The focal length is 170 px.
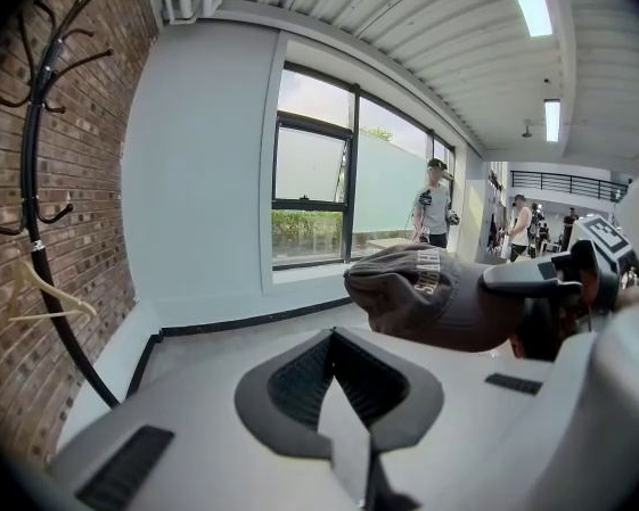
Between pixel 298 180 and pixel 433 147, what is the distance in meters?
2.55

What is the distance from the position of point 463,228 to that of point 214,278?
14.653 feet

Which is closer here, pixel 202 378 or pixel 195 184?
pixel 202 378

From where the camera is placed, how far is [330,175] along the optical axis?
5.924ft

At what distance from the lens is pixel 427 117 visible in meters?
1.90

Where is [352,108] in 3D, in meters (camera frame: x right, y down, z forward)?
(0.365, -1.734, 1.602)

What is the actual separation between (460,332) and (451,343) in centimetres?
1.5

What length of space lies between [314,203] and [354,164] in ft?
2.23

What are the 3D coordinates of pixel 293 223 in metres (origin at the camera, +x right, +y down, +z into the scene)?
(-0.279, -0.336, 1.793)

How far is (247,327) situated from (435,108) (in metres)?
3.72

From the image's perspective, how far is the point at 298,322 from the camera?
1.61m

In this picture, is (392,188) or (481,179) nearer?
(392,188)

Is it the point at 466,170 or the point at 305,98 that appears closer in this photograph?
the point at 305,98

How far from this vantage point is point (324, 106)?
1.51 metres

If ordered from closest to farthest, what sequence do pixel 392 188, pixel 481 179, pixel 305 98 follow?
1. pixel 305 98
2. pixel 392 188
3. pixel 481 179

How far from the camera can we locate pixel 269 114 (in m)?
1.09

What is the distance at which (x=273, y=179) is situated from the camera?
1521 millimetres

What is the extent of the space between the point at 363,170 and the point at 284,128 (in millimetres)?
1045

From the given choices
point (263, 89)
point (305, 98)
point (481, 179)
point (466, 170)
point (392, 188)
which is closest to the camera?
point (263, 89)

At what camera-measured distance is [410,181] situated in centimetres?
231.9

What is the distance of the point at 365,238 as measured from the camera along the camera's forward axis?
7.286 feet

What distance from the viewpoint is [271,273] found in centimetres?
149.5

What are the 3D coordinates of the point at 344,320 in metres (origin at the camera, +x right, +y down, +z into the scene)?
(0.245, 0.657, 1.674)
